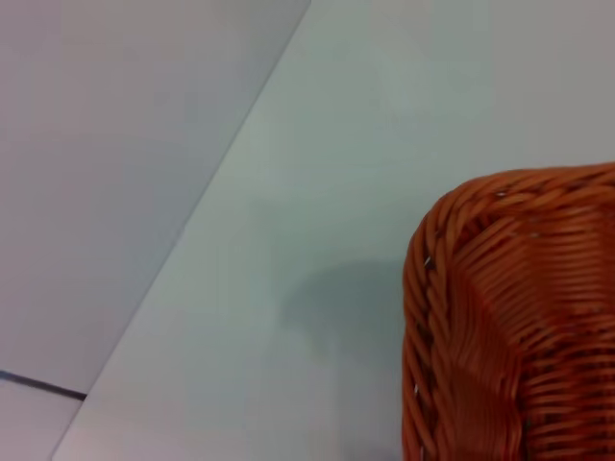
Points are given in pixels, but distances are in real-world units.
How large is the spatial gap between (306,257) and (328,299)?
0.092 feet

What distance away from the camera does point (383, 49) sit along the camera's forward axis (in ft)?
1.186

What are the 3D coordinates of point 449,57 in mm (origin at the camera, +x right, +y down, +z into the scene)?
(86, -103, 344)

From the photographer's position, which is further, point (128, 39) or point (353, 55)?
point (353, 55)

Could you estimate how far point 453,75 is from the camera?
33.8cm

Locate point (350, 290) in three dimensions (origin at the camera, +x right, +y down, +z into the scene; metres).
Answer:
(0.025, 0.030, 0.302)

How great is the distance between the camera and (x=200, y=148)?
0.343 meters

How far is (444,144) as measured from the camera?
0.321 metres

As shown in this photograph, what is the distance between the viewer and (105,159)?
0.287 m

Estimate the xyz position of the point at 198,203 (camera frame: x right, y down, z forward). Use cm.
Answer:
(-6.3, -1.8, 35.7)

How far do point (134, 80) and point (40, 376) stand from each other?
0.157 meters

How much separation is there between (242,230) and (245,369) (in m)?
0.081

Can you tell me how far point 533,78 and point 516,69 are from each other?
0.037 ft

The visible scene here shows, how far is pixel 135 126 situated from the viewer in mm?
296

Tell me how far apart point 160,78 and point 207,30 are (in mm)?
39

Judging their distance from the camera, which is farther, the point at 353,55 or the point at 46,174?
the point at 353,55

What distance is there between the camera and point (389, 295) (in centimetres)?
29.4

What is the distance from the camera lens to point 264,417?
0.291 metres

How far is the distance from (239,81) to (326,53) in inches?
2.41

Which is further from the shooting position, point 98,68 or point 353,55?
point 353,55

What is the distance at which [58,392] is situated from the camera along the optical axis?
1.025 ft
